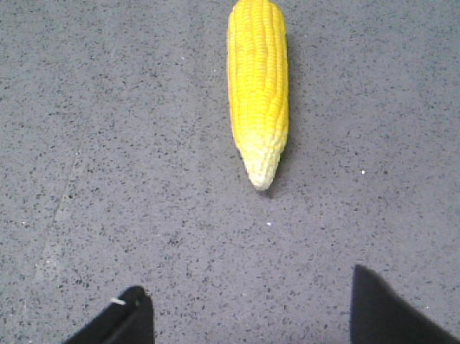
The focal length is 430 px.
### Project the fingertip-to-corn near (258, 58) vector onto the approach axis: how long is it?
Around 246 mm.

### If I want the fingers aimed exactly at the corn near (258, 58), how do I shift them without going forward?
Right by 4 mm, then up by 56 mm.

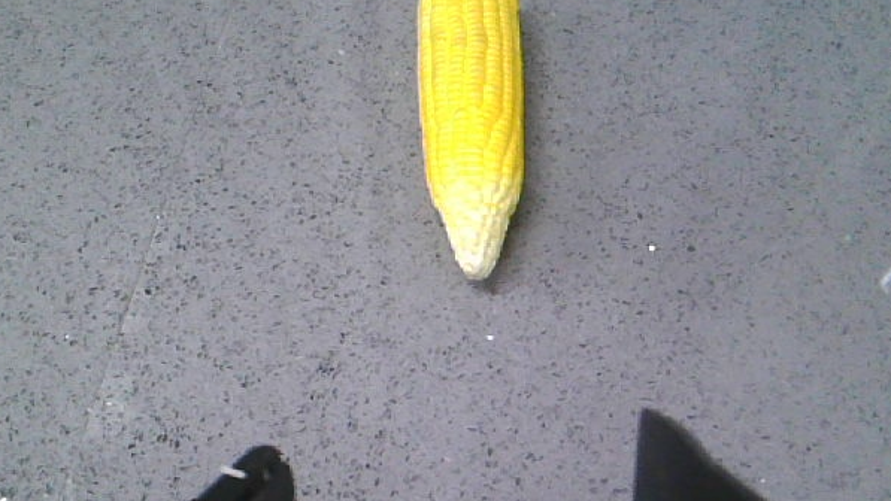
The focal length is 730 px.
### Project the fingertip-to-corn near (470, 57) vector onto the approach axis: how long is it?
Around 243 mm.

